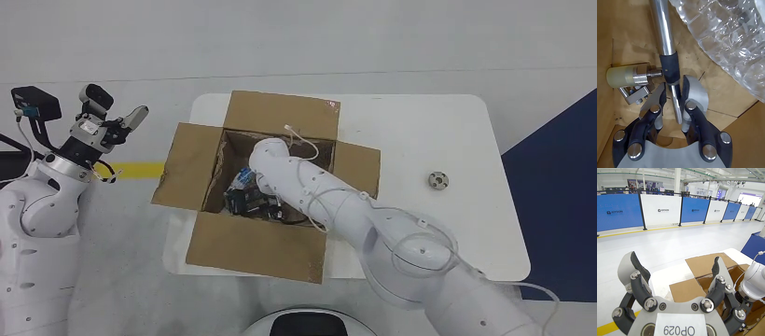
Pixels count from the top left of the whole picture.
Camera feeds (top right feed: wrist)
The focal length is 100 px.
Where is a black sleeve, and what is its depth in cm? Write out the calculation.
Location: (670, 66)
Edge pixels: (668, 55), (674, 84)
Span in the image = sqrt((674 - 668)**2 + (84 - 55)**2) = 30 px
Actual span ~ 3.3 cm
Distance = focal length * actual span / span in the image = 100 * 3.3 / 30 = 11.0 cm
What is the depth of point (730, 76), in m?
0.131
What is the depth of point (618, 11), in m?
0.089
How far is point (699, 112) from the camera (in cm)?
8.4
